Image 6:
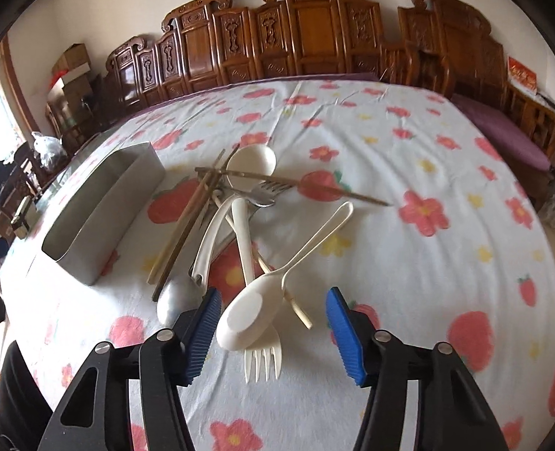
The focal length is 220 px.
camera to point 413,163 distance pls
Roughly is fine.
about 23 cm
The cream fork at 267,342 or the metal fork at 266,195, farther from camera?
the metal fork
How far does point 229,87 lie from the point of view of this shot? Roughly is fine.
about 102 cm
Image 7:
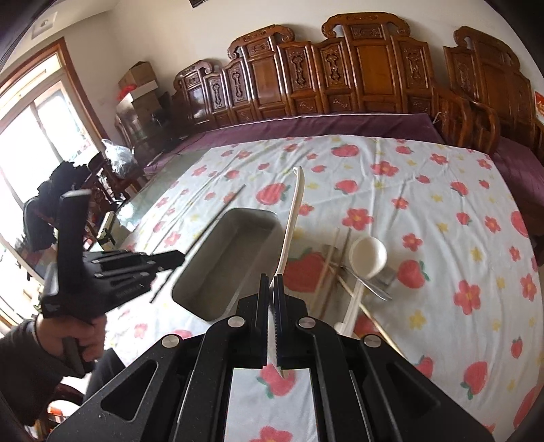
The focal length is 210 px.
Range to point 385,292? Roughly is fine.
about 25 cm
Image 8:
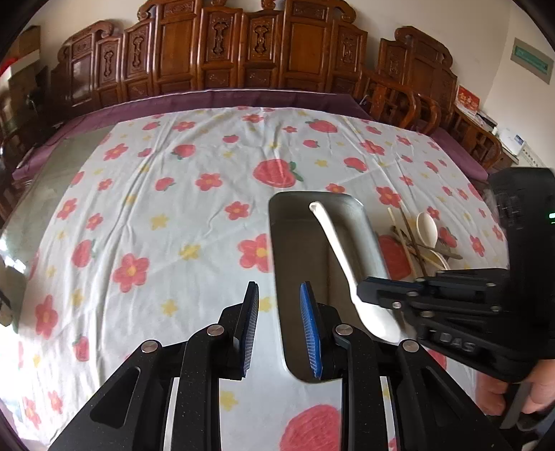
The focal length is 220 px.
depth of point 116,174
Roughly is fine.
about 34 cm
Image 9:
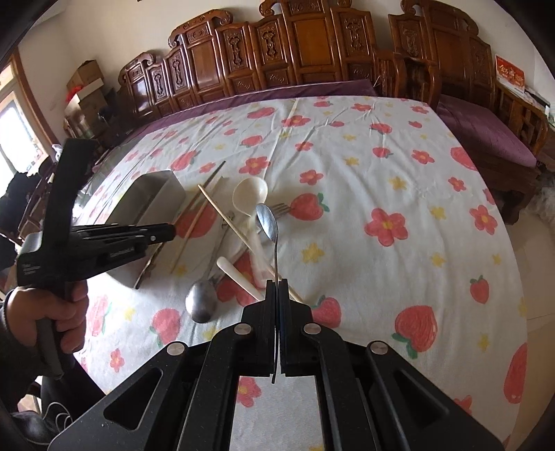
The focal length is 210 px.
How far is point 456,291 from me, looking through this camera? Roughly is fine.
about 16 cm
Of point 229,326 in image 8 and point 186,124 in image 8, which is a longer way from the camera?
point 186,124 in image 8
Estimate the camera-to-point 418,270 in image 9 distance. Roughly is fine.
about 19 cm
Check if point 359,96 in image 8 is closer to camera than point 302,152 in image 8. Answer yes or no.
no
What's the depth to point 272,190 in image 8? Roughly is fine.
about 34 cm
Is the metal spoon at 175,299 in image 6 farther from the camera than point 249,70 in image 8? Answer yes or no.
no
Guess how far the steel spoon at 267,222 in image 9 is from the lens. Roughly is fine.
about 16 cm
